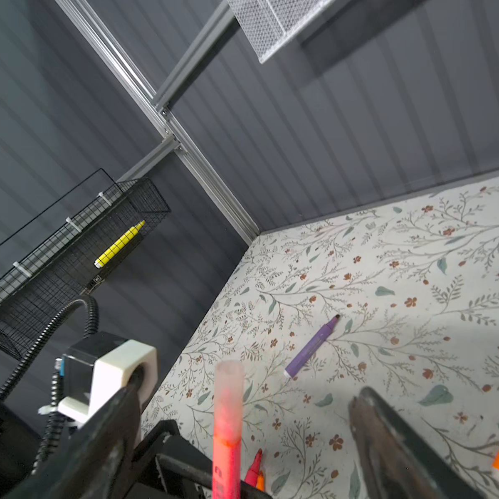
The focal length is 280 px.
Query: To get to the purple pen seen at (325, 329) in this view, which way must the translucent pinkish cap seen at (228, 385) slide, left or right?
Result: right
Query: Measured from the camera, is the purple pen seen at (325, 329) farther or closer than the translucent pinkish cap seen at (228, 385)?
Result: farther
